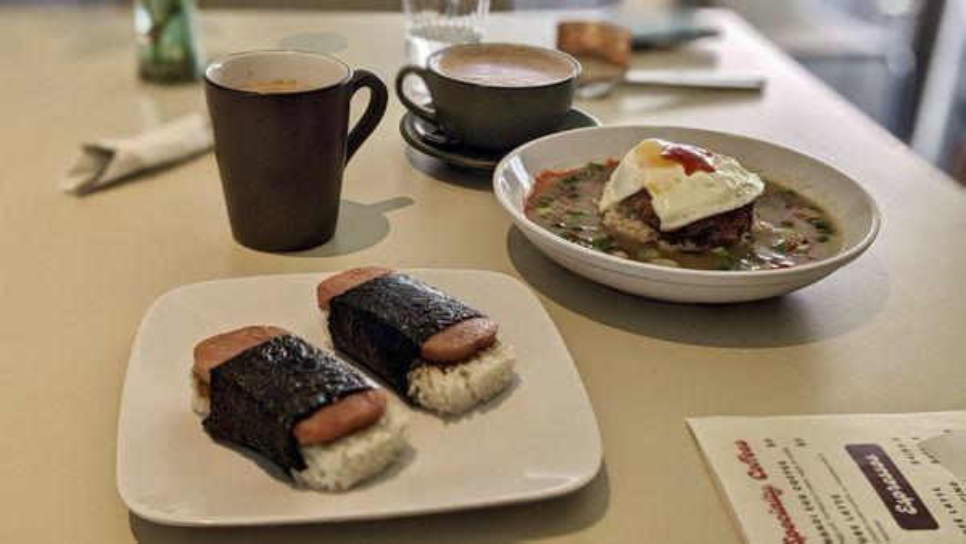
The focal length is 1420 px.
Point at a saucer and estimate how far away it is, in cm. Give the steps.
Pixel: (467, 153)
Edge pixels: (406, 142), (599, 124)
Size in pixels = sqrt((599 - 406)^2 + (142 - 124)^2) = 194 px
Actual size ≈ 12.8 cm
Depth = focal length * actual size / size in pixels = 1420 * 12.8 / 194 = 93.7 cm
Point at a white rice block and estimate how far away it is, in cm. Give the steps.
Pixel: (343, 449)
Edge pixels: (192, 409), (398, 454)
Size in pixels = sqrt((398 - 192)^2 + (454 - 409)^2) = 211 px
Actual size ≈ 9.0 cm
Depth = focal length * actual size / size in pixels = 1420 * 9.0 / 211 = 60.6 cm
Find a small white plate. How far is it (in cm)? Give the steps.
Pixel: (417, 483)
Edge pixels: (123, 416), (591, 416)
Size in pixels = 591 - 123 = 468 px
Actual size ≈ 21.0 cm
Depth = focal length * actual size / size in pixels = 1420 * 21.0 / 468 = 63.7 cm
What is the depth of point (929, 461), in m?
0.66
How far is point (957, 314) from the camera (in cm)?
78.7
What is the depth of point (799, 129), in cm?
106.2
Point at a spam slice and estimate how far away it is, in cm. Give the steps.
Pixel: (295, 406)
Edge pixels: (195, 356), (395, 456)
Size in pixels = sqrt((395 - 195)^2 + (456 - 356)^2) = 224 px
Actual size ≈ 9.8 cm
Depth = focal length * actual size / size in pixels = 1420 * 9.8 / 224 = 62.1 cm
